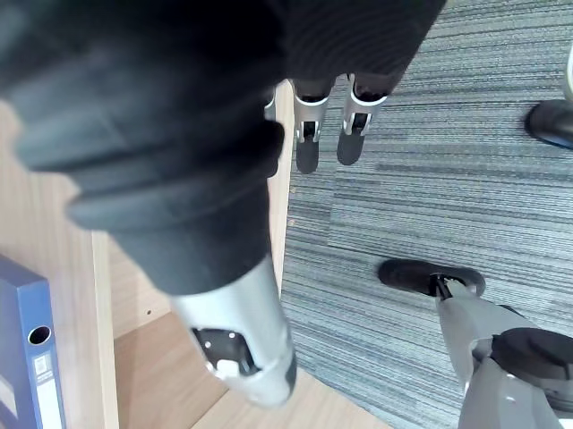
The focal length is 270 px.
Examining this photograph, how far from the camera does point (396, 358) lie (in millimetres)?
621

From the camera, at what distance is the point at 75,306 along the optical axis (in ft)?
1.143

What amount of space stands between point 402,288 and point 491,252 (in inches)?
6.93

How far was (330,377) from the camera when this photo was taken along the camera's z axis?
711 millimetres

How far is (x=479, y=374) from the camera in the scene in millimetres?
265

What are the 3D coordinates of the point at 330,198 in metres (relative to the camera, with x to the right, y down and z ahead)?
(0.124, -0.063, 0.645)

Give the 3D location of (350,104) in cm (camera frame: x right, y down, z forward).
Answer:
(3.9, -6.5, 14.5)

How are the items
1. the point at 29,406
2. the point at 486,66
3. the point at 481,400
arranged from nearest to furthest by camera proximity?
the point at 481,400
the point at 29,406
the point at 486,66

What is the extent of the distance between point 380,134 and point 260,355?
0.593m

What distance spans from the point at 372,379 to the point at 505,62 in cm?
70.2

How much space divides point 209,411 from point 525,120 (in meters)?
0.781

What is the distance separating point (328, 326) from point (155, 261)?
0.709 metres

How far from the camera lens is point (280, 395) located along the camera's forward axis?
0.230 ft

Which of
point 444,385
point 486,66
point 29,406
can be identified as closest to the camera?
point 29,406

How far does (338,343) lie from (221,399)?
0.304 m

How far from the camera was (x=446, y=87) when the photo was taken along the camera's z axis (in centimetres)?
50.3

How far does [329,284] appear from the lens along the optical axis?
0.679 meters

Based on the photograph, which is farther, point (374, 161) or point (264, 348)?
point (374, 161)

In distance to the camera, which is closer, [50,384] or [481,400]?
[481,400]

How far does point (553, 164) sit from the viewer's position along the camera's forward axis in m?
0.445

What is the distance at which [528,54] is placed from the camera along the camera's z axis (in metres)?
0.439

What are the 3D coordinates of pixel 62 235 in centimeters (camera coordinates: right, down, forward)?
(-26.7, 1.3, 33.5)

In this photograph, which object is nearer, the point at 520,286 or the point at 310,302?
the point at 520,286
